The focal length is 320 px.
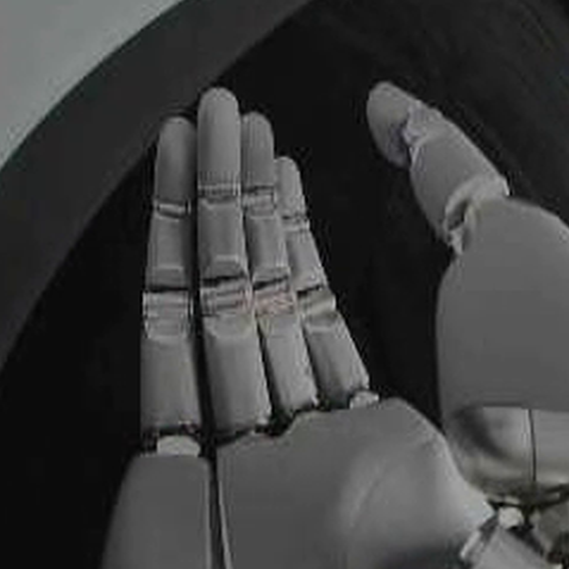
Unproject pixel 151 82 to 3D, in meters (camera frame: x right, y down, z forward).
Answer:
(-0.102, -0.109, 0.209)

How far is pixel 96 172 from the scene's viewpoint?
0.219 meters

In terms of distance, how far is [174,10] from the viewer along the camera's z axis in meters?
0.174

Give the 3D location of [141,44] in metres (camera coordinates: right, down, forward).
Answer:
(-0.095, -0.111, 0.171)

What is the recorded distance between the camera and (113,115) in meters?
0.195

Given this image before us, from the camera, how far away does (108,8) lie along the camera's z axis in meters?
0.120

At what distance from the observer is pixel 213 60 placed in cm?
26.5

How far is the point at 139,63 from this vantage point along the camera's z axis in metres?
0.182

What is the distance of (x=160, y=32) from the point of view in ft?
0.585

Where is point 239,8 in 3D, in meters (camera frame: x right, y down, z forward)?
(-0.049, -0.182, 0.234)

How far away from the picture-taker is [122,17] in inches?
5.20

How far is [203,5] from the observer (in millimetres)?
194
